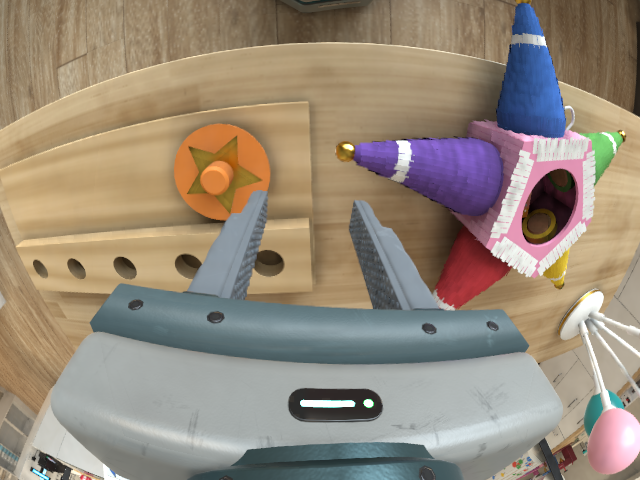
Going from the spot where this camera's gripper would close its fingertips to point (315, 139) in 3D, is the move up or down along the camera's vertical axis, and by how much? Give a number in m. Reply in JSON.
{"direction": "up", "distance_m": 0.085}

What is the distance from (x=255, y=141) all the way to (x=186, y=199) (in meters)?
0.102

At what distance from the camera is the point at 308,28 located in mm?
827

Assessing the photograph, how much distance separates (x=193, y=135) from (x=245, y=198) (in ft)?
0.286

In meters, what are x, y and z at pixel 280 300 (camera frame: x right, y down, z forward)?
(-0.056, 0.085, 0.400)

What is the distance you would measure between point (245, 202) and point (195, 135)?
0.089 metres

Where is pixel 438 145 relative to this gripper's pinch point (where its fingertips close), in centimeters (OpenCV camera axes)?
(11.5, -6.5, 3.1)

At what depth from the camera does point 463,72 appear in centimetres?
25.8

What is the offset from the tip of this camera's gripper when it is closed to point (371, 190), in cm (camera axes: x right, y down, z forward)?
(6.7, -3.6, 11.9)

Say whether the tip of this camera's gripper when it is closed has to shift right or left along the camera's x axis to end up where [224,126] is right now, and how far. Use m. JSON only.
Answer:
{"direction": "left", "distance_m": 0.086}

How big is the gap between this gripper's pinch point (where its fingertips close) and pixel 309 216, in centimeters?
12.5

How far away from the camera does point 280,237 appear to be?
1.035ft

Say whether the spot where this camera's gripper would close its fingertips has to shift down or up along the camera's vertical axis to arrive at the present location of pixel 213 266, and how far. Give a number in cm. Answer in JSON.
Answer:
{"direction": "down", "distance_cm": 3.1}

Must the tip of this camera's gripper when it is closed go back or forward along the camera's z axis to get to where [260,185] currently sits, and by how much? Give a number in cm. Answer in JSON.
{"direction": "forward", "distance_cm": 8.6}

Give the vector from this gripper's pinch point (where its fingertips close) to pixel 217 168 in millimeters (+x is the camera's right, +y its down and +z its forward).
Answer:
(-90, -47, 52)

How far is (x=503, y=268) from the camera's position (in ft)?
0.925

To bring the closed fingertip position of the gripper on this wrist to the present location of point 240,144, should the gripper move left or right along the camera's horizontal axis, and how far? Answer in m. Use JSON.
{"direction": "left", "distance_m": 0.071}

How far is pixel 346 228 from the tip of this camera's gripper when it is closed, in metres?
0.147

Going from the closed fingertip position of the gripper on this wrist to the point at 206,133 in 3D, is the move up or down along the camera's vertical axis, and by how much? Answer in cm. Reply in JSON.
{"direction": "up", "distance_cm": 8.5}

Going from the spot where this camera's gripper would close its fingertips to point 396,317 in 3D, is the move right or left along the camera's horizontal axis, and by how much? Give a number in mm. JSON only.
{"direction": "right", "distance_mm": 29}
